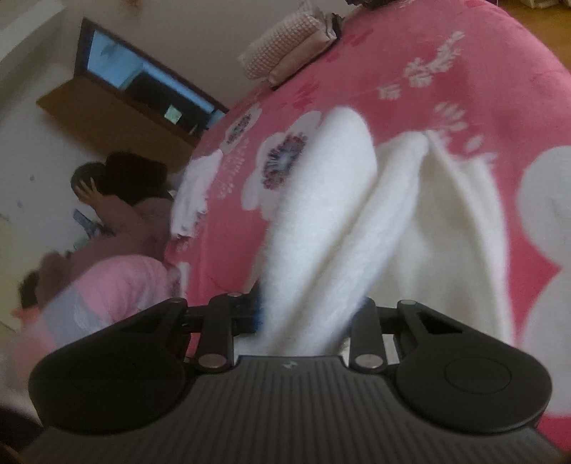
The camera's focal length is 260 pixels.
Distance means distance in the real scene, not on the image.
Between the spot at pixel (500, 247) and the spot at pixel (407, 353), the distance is 14.8 cm.
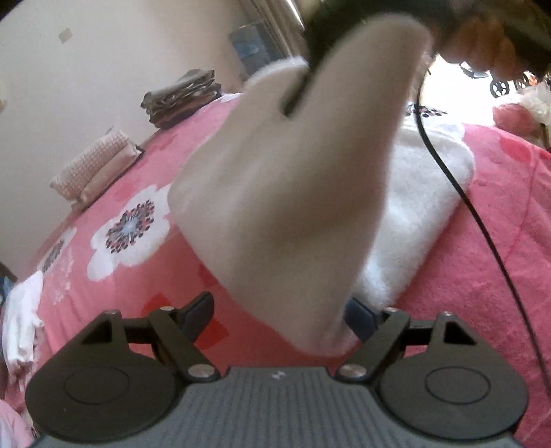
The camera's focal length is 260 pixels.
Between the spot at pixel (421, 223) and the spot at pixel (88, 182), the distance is 85.4 cm.
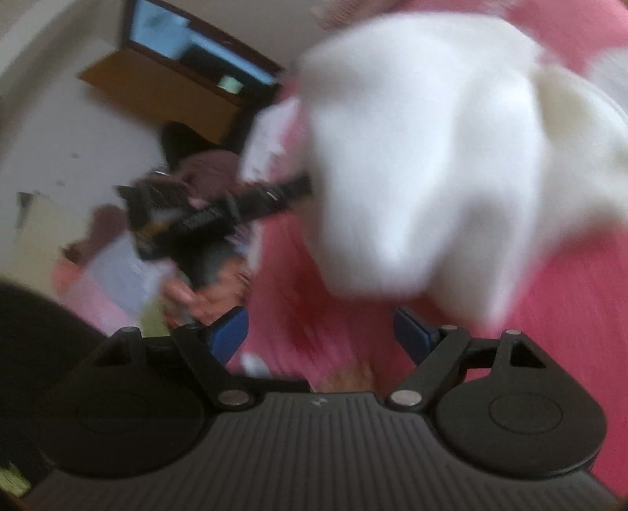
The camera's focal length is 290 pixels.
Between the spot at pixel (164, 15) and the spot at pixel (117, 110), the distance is 97.4 cm.
